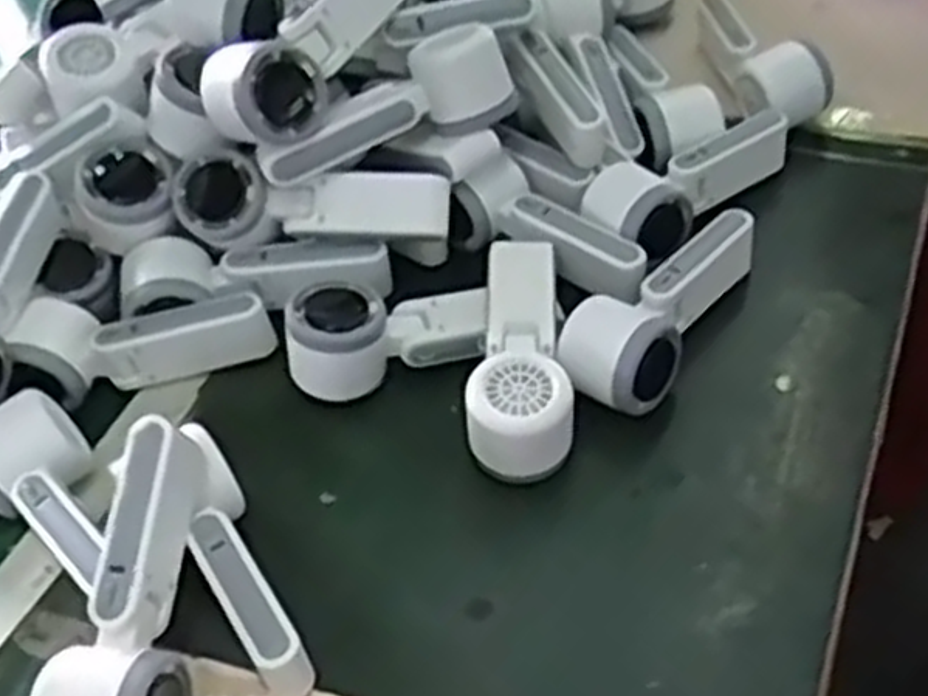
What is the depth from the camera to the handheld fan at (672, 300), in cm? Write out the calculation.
Edges: (736, 208), (604, 406)
Real size parallel to the image plane ≈ 14.5 cm
Size in the image = sqrt((736 - 604)^2 + (406 - 208)^2) = 238 px
Focal length ≈ 1110 px
Depth = focal length * real size / size in the image = 1110 * 14.5 / 238 = 67.6 cm
